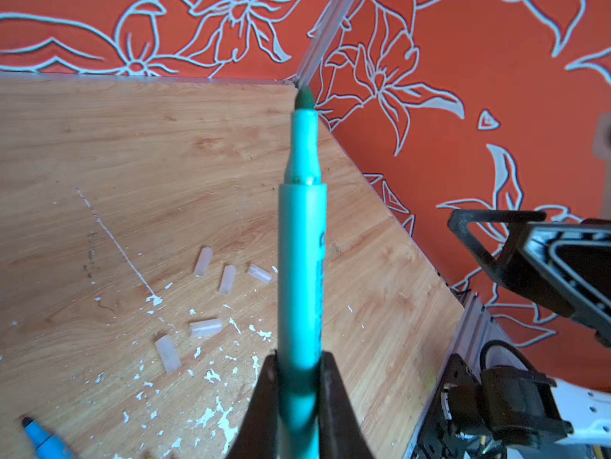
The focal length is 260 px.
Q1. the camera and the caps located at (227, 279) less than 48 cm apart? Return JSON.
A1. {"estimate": true}

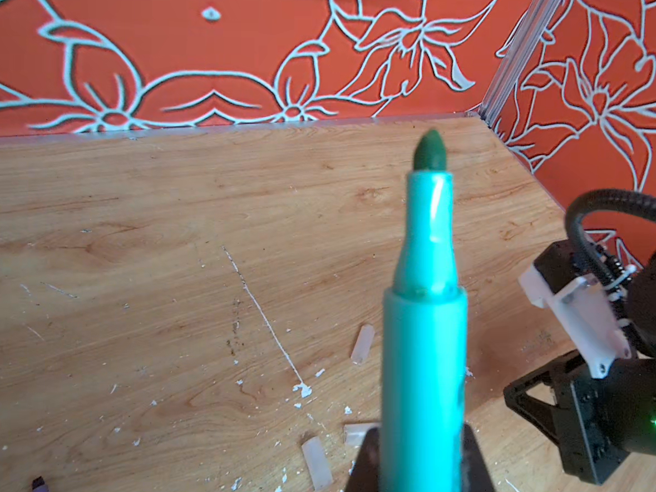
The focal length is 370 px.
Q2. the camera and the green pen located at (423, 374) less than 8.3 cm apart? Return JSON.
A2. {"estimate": true}

